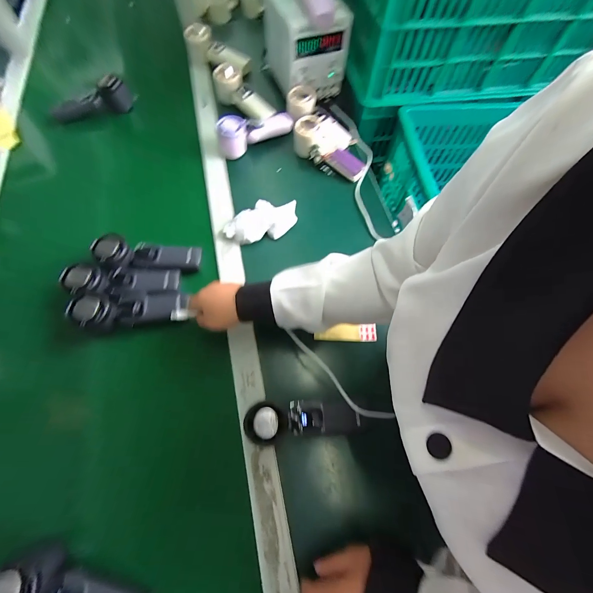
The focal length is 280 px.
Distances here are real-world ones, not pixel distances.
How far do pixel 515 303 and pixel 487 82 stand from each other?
2.239ft

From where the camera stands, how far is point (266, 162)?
584mm

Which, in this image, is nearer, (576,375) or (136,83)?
(576,375)

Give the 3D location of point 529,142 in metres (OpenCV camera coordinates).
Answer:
(0.128, -0.085, 0.152)

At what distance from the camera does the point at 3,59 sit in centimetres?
68.5

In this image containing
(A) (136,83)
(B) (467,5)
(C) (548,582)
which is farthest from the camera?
(A) (136,83)

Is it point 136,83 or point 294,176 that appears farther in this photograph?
point 136,83

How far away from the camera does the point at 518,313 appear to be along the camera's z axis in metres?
0.172

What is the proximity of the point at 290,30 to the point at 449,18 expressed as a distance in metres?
0.278

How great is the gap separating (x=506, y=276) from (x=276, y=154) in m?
0.541

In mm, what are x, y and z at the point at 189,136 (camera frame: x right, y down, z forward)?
(-302, -452, 781)

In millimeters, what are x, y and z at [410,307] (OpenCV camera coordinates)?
(94, 9, 227)

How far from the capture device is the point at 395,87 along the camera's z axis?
0.568 meters

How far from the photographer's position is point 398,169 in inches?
25.40

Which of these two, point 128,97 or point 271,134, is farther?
point 128,97

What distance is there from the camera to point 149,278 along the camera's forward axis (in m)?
0.456

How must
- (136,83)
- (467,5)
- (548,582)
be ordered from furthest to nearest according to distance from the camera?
(136,83) → (467,5) → (548,582)

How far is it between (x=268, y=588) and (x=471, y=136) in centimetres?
91.3

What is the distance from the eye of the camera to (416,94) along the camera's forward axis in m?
0.590

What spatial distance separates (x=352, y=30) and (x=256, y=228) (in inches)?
18.34

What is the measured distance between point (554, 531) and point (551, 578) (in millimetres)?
25

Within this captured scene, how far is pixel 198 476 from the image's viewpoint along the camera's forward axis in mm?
435

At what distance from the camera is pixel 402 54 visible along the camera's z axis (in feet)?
1.670
